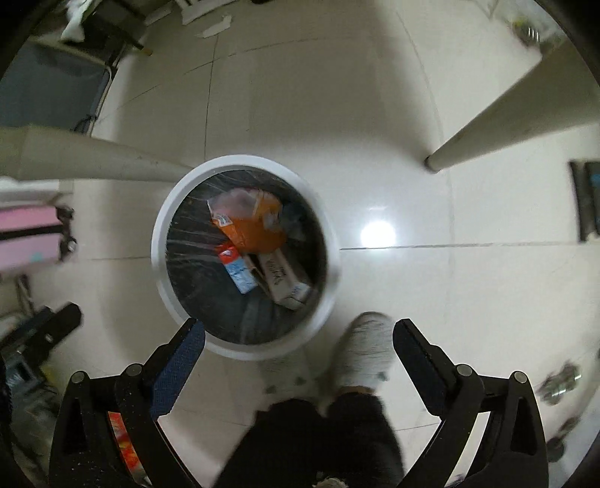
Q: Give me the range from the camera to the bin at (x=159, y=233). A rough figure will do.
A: Roughly 270 mm from the viewpoint.
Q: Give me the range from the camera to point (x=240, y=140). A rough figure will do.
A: Roughly 497 mm from the viewpoint.
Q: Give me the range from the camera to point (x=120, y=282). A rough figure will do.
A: Roughly 613 mm from the viewpoint.
